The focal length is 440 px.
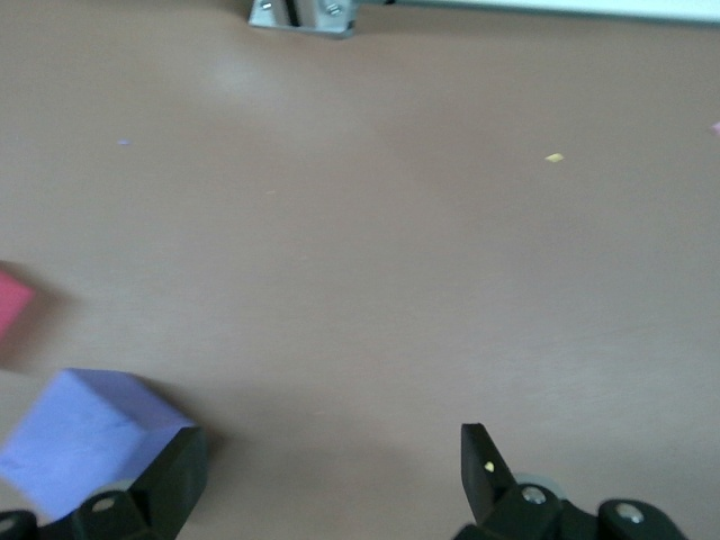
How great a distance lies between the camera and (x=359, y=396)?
28.3 centimetres

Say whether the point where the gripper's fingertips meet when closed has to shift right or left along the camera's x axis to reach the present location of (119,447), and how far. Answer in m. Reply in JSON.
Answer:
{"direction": "left", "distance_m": 0.115}

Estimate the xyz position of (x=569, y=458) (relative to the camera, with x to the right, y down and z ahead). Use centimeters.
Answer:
(12.8, 11.6, 26.7)

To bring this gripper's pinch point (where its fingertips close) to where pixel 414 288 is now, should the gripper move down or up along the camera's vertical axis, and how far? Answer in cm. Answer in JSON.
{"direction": "up", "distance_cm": 4.8}

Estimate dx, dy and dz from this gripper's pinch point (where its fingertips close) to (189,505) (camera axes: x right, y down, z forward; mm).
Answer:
(-43, 14, -29)

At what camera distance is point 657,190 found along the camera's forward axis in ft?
1.017

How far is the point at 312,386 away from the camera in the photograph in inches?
11.25

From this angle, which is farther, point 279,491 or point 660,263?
point 660,263

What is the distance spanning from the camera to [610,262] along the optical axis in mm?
297

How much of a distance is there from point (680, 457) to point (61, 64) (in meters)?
0.540

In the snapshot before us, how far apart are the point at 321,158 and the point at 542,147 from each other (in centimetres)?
16.5

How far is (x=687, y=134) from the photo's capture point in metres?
0.320

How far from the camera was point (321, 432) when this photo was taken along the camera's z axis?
27.8 centimetres

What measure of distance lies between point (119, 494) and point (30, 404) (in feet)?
0.816

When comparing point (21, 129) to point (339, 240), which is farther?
point (21, 129)

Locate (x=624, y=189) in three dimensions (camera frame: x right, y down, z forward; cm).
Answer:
(18.9, -5.9, 31.1)

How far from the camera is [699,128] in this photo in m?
0.321

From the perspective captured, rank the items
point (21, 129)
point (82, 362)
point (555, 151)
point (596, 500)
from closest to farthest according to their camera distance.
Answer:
point (596, 500) → point (82, 362) → point (555, 151) → point (21, 129)

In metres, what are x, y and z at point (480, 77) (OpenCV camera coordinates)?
(0.093, -0.153, 0.339)

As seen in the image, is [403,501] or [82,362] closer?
[403,501]

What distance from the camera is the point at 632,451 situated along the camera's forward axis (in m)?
0.267

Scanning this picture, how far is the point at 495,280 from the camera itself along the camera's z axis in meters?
0.297

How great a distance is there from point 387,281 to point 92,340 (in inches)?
8.22

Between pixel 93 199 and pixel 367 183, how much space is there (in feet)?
0.681

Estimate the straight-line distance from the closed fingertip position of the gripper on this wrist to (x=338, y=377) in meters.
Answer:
0.123

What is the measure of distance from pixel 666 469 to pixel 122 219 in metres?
0.403

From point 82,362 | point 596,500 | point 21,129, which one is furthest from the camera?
point 21,129
